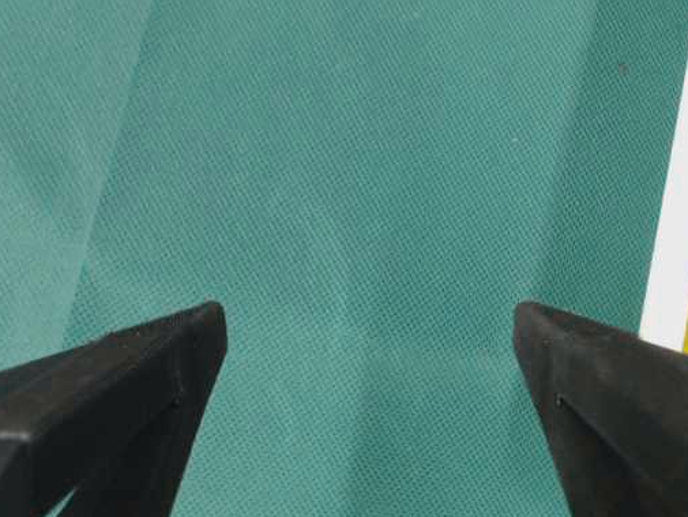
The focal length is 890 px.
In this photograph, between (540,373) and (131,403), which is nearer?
(131,403)

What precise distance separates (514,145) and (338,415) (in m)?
0.09

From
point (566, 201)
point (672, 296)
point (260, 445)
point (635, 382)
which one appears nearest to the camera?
point (635, 382)

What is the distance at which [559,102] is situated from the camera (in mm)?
248

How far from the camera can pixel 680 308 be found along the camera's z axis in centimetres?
20.1

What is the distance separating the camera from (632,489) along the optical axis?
0.12 meters

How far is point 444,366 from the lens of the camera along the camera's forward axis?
0.770 feet

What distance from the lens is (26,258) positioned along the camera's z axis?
221 millimetres

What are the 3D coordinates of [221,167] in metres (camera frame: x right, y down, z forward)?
(-0.032, -0.024, 0.231)

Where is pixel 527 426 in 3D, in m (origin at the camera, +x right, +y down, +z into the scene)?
(0.050, 0.045, 0.237)

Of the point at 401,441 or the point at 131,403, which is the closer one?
the point at 131,403

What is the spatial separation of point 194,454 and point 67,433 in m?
0.13

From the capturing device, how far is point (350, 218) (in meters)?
0.23

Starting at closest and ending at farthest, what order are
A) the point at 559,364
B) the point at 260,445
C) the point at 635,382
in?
the point at 635,382 → the point at 559,364 → the point at 260,445

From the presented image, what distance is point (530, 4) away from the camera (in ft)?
0.82

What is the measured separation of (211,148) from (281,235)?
29 millimetres

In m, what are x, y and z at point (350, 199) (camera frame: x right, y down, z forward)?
(0.002, -0.015, 0.236)

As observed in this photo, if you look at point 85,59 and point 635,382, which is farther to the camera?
point 85,59

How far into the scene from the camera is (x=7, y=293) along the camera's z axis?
0.718 feet

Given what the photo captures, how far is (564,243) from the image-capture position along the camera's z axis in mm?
244

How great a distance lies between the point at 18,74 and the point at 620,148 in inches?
6.37

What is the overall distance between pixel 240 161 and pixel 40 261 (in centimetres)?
5.6

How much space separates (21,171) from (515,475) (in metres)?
0.15
